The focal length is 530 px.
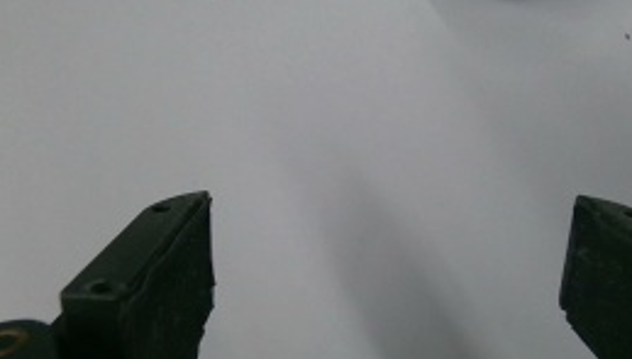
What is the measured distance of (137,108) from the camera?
7.63 inches

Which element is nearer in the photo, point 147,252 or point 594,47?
point 147,252

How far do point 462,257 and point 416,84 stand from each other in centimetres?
5.8

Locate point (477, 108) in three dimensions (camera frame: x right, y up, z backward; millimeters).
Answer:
(51, 22, -165)

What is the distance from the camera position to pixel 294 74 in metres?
0.18

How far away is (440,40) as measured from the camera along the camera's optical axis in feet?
0.57

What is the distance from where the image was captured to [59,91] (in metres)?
0.20

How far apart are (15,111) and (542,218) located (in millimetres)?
192

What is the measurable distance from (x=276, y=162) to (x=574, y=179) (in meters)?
0.09

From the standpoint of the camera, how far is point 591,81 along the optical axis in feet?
0.52

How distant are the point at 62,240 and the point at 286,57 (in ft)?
0.33

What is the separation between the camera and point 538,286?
0.478 feet

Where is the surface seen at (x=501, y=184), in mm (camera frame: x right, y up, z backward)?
(55, -1, -156)

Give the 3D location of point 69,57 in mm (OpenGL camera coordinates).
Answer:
(-95, 47, -208)

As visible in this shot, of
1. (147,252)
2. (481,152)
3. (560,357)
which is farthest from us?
(481,152)

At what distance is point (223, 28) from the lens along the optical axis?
0.20 meters

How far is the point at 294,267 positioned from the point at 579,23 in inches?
4.67

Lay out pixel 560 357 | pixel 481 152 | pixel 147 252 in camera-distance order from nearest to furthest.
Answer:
1. pixel 147 252
2. pixel 560 357
3. pixel 481 152

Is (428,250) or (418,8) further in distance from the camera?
(418,8)

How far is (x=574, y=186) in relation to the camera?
0.496 feet

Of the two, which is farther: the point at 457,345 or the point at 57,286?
the point at 57,286

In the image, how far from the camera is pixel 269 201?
0.563ft

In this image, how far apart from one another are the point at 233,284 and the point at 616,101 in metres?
0.13
